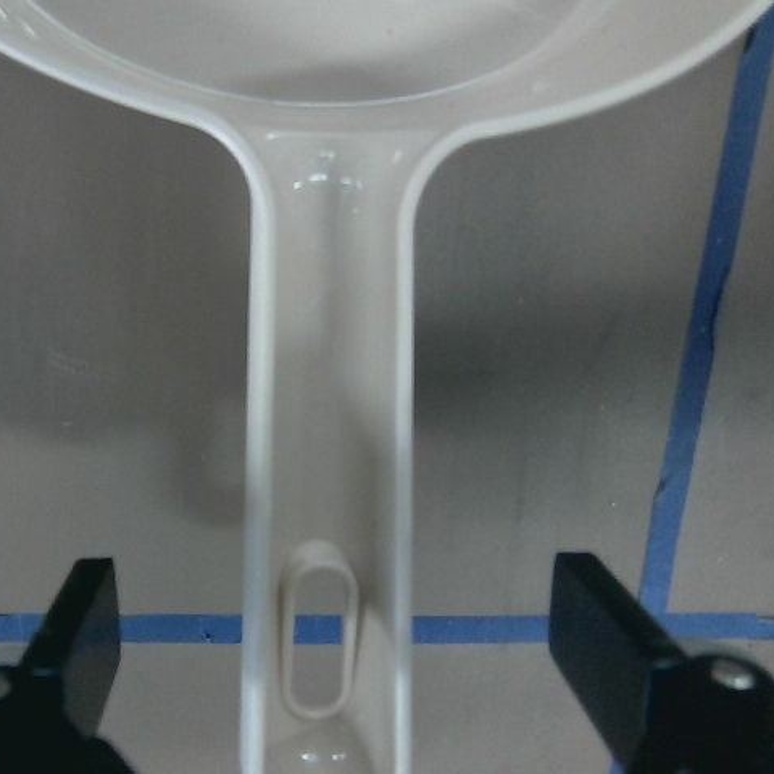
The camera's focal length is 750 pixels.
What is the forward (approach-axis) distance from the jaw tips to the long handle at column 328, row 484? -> 1.4 inches
